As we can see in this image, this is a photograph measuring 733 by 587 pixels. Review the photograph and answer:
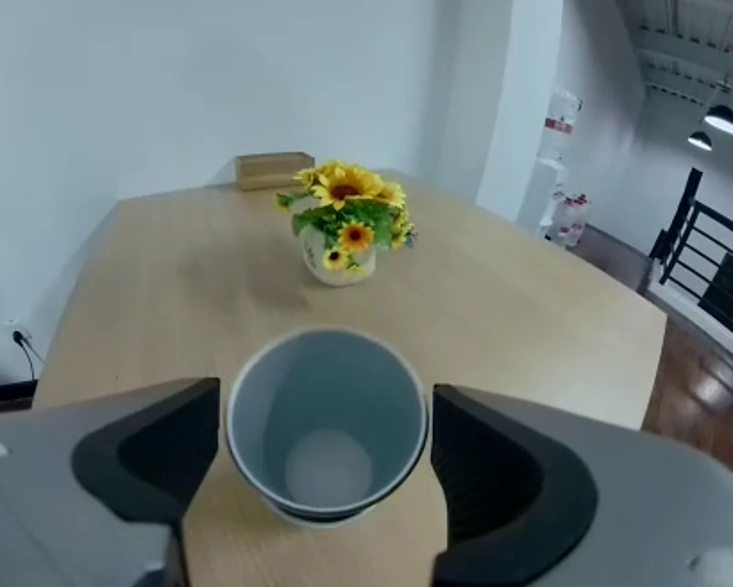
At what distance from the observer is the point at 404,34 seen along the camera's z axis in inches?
28.54

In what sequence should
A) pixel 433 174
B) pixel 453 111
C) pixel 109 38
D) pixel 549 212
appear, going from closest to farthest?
pixel 109 38 → pixel 453 111 → pixel 433 174 → pixel 549 212

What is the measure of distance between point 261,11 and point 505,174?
115.6 centimetres

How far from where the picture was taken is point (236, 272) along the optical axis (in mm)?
389

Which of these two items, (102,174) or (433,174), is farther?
(433,174)

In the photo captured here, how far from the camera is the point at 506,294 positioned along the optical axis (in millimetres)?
450

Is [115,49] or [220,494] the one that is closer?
[220,494]

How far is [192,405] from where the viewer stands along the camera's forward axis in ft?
0.212

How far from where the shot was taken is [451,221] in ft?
2.191

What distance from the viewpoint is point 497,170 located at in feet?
3.553

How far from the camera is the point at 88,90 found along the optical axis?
0.343m

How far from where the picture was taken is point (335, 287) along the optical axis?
39.8cm

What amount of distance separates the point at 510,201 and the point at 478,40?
77.2 centimetres

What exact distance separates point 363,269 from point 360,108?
0.758 meters

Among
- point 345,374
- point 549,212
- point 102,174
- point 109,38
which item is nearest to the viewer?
point 345,374

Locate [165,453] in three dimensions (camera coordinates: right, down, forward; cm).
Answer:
(-4.7, 4.2, 5.2)

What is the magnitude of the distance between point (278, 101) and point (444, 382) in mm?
843

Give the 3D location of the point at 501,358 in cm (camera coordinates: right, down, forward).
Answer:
(17.3, 8.5, 33.8)

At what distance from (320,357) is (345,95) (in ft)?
3.125

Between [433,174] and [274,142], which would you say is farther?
[433,174]

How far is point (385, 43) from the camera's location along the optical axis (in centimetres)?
71.4

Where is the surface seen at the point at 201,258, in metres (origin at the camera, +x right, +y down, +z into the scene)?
(-0.279, -0.054, 0.400)

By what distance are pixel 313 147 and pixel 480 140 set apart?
68.7 cm
